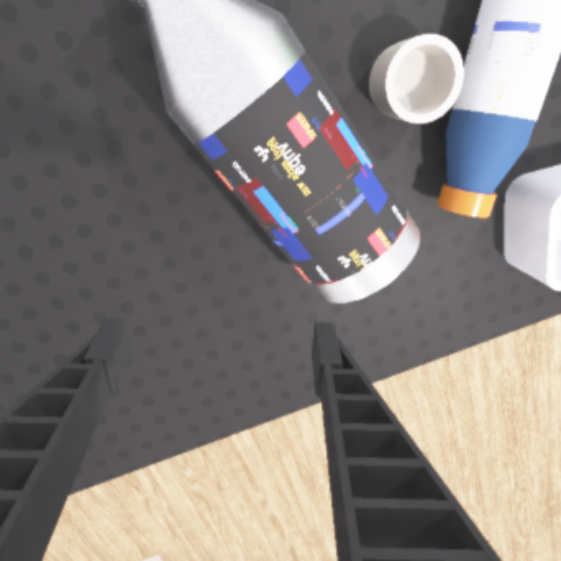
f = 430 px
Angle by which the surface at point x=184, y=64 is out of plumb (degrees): 49
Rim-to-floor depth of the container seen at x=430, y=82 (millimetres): 21
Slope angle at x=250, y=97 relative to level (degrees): 2
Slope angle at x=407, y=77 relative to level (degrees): 0
